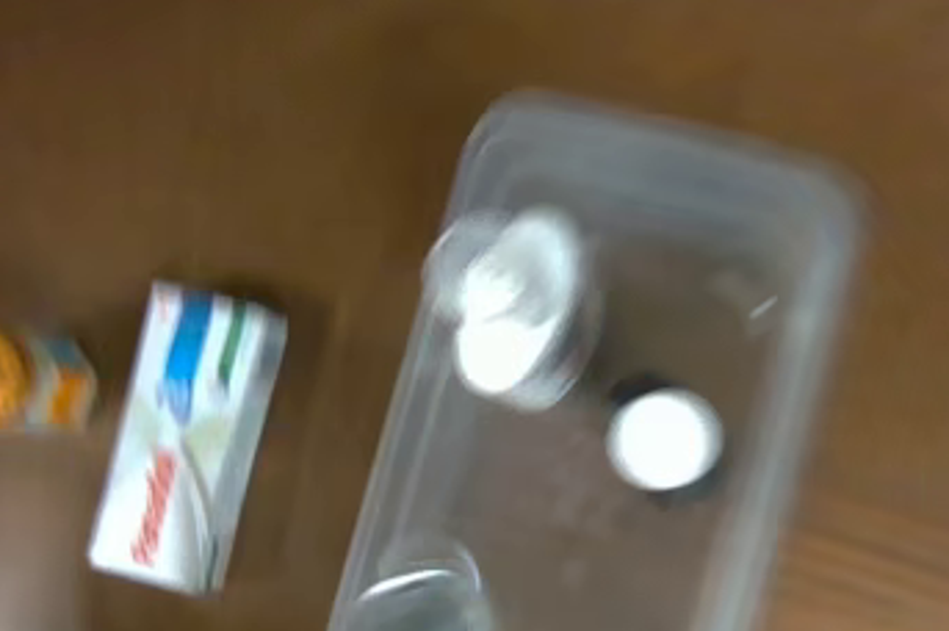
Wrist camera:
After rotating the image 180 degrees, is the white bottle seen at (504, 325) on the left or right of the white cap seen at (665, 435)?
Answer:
Right.
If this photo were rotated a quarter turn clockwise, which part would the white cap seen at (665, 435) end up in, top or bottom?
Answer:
Bottom.
